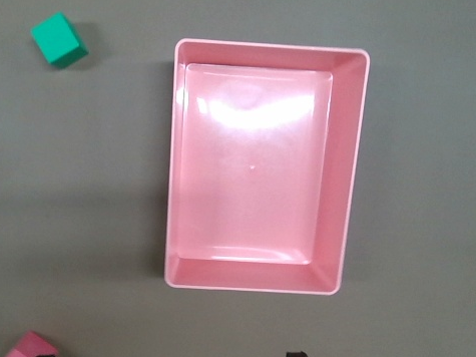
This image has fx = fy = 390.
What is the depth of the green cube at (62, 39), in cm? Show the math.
Actual size: about 5.3 cm
Edges: (42, 52), (75, 31)
Apparent size = sqrt((75 - 42)^2 + (52 - 31)^2) = 39 px
Depth = focal length * actual size / apparent size = 390 * 5.3 / 39 = 53.0 cm
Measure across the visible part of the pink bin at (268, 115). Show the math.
Actual size: about 32.2 cm
Edges: (258, 290), (273, 45)
Apparent size = sqrt((273 - 258)^2 + (290 - 45)^2) = 245 px
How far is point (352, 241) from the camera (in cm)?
62.0
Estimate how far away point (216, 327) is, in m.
0.65
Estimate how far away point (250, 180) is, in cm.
60.1
